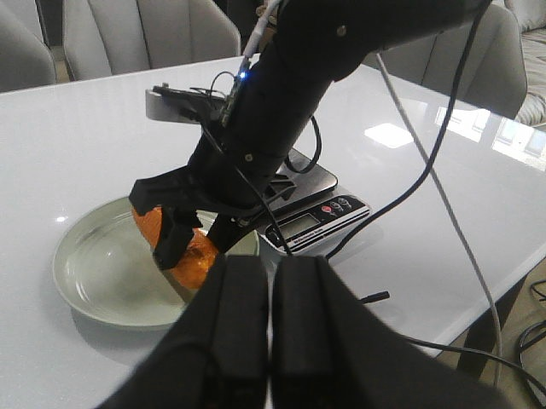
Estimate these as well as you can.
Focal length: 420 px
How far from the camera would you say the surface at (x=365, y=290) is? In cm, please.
Approximately 43.3 cm.
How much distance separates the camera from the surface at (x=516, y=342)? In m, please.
Approximately 1.229 m.
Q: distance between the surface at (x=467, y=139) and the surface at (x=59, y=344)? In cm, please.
Approximately 69.3 cm.
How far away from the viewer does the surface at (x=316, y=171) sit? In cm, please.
Approximately 54.7 cm.
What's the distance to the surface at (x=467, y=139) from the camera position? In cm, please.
Approximately 75.0 cm.
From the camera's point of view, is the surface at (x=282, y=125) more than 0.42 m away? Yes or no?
No.
